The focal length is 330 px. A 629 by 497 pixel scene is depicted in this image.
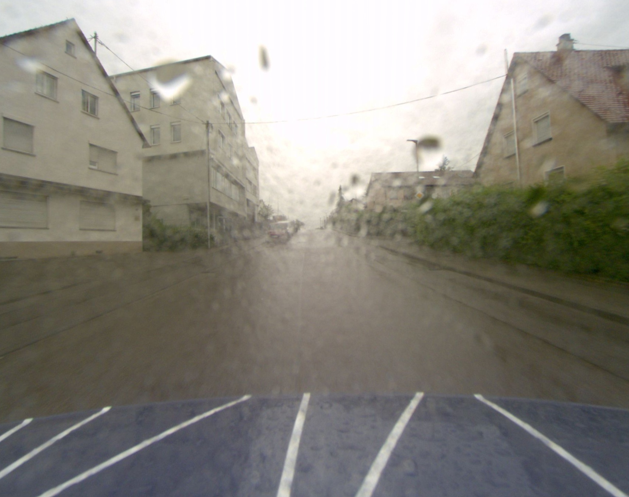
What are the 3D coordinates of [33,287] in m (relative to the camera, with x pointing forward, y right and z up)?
(8.98, -7.63, -1.05)

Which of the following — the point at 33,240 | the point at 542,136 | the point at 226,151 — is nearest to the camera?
the point at 33,240

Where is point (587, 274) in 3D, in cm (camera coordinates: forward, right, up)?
(774, 615, -56)

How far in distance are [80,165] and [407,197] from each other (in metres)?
41.1

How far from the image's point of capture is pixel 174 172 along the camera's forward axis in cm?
2640

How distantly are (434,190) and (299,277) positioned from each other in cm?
4267

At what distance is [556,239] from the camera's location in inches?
331

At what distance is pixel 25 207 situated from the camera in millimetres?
13896

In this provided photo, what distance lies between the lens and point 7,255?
13290 millimetres

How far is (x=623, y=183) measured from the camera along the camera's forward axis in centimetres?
702

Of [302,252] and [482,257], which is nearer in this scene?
[482,257]

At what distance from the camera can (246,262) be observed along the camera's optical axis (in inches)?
600

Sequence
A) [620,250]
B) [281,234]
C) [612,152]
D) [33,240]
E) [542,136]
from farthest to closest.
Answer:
[281,234], [542,136], [33,240], [612,152], [620,250]

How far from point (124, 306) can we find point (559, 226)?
1033 cm

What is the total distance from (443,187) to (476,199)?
38022mm

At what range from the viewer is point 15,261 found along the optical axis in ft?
44.5

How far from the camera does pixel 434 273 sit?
1105cm

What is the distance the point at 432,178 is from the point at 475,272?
4310 cm

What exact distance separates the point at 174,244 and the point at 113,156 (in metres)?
6.21

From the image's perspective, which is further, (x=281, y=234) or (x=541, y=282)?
(x=281, y=234)

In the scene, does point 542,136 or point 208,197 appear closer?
point 542,136

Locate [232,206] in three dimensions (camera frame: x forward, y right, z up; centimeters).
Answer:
(3416, -859, 441)

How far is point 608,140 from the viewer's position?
1190 cm
